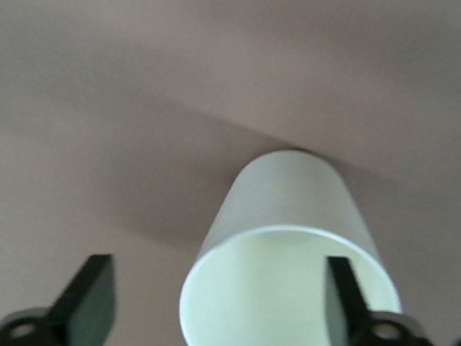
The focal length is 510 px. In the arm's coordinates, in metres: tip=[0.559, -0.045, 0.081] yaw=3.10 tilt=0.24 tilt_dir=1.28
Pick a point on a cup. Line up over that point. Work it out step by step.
Cup: at (259, 308)
Spot straight below the gripper: (238, 176)
Gap right in the image ~ 0.012 m
Gap up in the image ~ -0.041 m
Image right, in the arm's axes = (cos(yaw), sin(yaw)) = (cos(3.10), sin(3.10)) = (-0.999, 0.042)
Image up, in the arm's axes = (-sin(yaw), cos(yaw)) = (-0.042, -0.999)
Move = gap right * image right + gap up * image up = 0.012 * (-0.999, 0.042) + (-0.041) * (-0.042, -0.999) = (-0.010, 0.041) m
Target = tip + move = (0.559, -0.045) + (-0.010, 0.041) = (0.549, -0.004) m
Distance to move = sqrt((-0.010)**2 + 0.041**2) = 0.042 m
Lined up already (within 0.02 m)? 0.042 >= 0.02, so no
